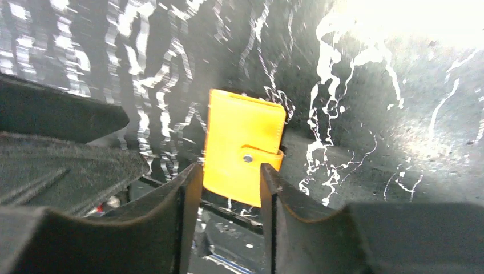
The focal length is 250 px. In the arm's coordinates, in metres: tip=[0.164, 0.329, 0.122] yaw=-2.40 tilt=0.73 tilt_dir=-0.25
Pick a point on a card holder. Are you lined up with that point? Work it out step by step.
Card holder: pixel (246, 118)
Where the gripper would land if it went straight down: (274, 135)
Error right in the picture ~ -0.026 m
Error up in the picture ~ 0.014 m
Picture right, in the arm's axes = (cos(yaw), sin(yaw)) = (cos(-2.40), sin(-2.40)) = (-0.737, -0.675)
Picture up, in the arm's axes = (-sin(yaw), cos(yaw)) = (0.675, -0.737)
Move = error right * picture right + error up * picture up = -0.026 * (-0.737, -0.675) + 0.014 * (0.675, -0.737) = (0.029, 0.007) m
Goal = tip + move = (0.164, 0.329) + (0.029, 0.007) = (0.193, 0.336) m
Length of the move = sqrt(0.029**2 + 0.007**2) = 0.030 m
Lined up (within 0.02 m)? 0.030 >= 0.02, so no
